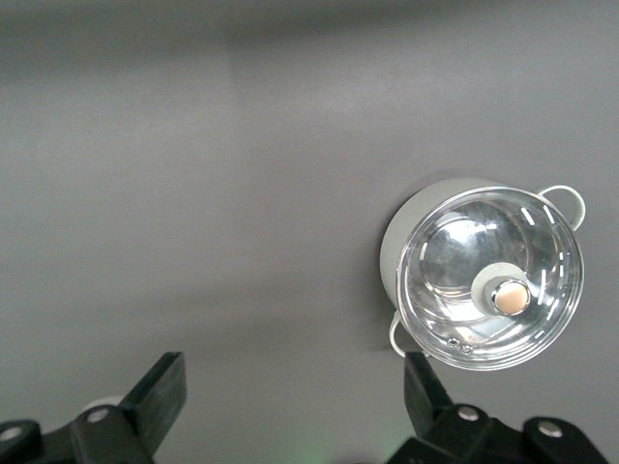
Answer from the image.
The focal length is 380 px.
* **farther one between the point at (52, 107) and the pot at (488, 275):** the point at (52, 107)
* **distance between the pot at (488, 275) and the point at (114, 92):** 58.2 centimeters
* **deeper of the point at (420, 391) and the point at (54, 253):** the point at (54, 253)
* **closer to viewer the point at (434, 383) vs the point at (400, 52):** the point at (434, 383)
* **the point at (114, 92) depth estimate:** 55.8 centimeters
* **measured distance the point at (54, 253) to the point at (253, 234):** 33.0 centimeters
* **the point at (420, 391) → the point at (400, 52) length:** 53.6 centimeters
